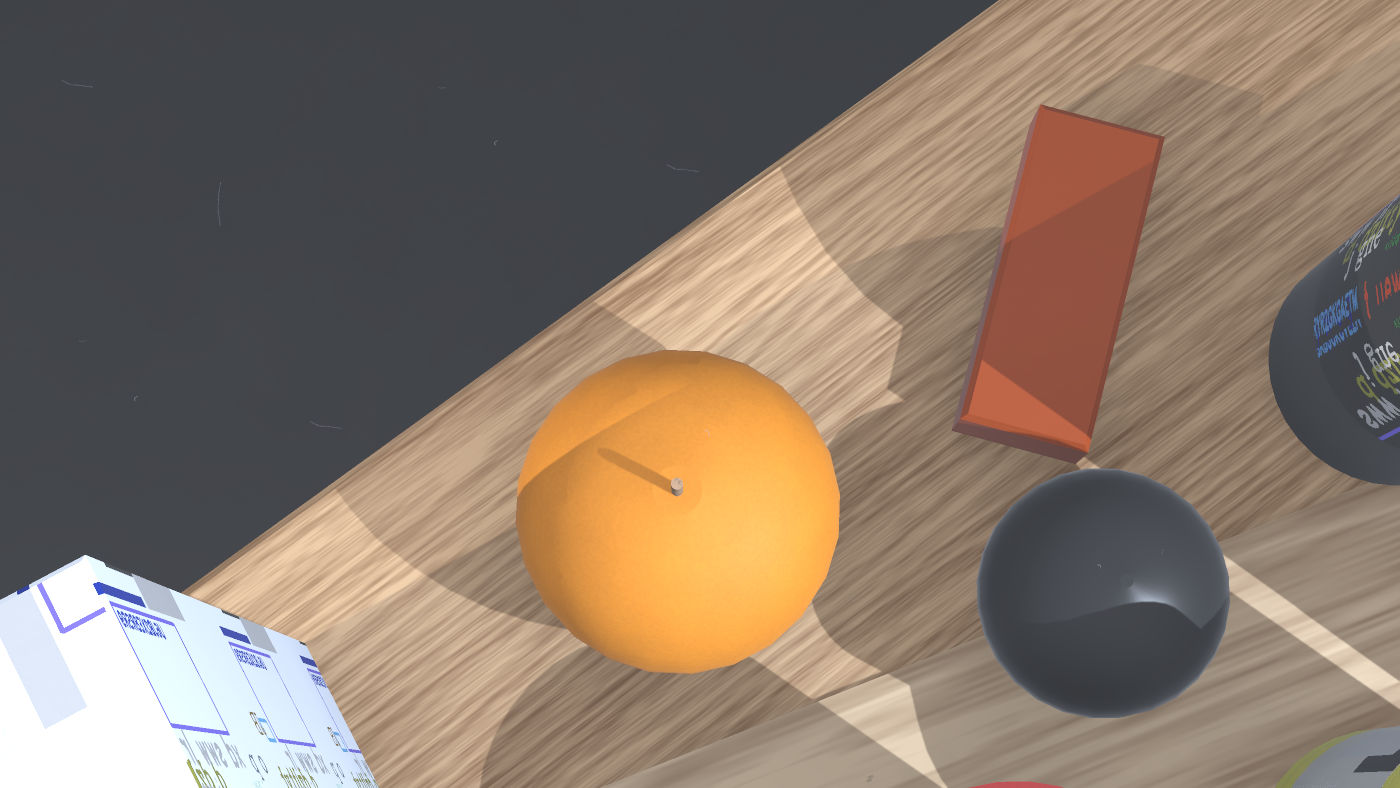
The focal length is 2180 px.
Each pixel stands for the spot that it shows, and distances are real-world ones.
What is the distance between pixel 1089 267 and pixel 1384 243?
0.283ft

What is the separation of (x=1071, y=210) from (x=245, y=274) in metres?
0.887

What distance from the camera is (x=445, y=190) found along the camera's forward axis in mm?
1340

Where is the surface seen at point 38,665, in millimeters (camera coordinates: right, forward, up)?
(-100, 327, -41)

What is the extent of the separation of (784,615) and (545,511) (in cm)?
5.7

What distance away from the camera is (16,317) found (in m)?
1.324

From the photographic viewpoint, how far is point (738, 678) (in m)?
0.522

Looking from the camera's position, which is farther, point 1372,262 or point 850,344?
point 850,344

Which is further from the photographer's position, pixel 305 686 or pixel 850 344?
pixel 850 344

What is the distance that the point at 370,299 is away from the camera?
132.7cm

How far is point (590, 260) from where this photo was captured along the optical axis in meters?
1.332

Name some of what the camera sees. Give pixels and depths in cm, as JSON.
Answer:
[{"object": "block", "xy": [1058, 285], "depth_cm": 51.9}]

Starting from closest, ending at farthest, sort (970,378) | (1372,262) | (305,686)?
(1372,262)
(305,686)
(970,378)

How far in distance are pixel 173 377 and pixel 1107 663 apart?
94.2cm

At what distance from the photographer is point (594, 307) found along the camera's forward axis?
53.8 cm

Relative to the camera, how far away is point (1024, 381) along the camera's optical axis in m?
0.515

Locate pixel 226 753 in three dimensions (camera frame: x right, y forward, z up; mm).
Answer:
(-78, 357, -59)

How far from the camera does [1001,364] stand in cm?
51.6
